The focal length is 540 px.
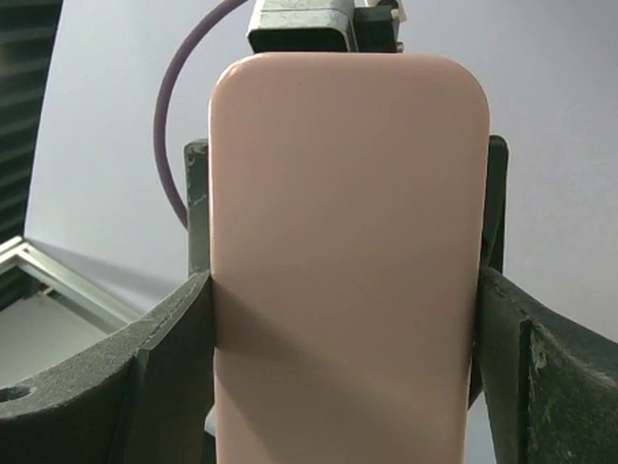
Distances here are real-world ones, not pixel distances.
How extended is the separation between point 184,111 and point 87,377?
70.1 cm

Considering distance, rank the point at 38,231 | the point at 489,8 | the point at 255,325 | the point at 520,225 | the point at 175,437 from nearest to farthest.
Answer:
the point at 175,437 < the point at 255,325 < the point at 489,8 < the point at 520,225 < the point at 38,231

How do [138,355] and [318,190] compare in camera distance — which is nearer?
[138,355]

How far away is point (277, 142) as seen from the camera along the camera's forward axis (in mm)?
126

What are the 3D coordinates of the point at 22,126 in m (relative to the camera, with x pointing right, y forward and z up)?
(-1.289, 2.502, 0.479)

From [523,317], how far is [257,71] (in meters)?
0.078

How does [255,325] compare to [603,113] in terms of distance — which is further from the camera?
[603,113]

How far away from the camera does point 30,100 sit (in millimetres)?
2467

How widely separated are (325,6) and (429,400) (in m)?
0.154

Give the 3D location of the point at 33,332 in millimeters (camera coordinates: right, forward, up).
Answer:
(-1477, 3018, -537)

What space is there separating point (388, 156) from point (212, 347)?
2.57 inches

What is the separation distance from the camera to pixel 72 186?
89.3 centimetres

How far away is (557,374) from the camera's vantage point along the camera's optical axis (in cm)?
8.8

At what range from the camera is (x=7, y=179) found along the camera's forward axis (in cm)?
257.2

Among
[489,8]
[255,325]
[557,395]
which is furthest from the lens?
[489,8]

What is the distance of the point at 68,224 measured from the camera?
3.087 feet

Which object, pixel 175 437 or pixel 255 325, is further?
pixel 255 325

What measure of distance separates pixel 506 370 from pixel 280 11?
0.538ft

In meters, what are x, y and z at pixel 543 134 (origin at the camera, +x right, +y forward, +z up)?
(0.260, 0.571, 0.108)

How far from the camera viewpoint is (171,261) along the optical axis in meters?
0.892

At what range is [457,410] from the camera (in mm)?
137

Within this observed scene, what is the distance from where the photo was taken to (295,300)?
0.135m

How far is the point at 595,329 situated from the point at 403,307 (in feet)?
2.070
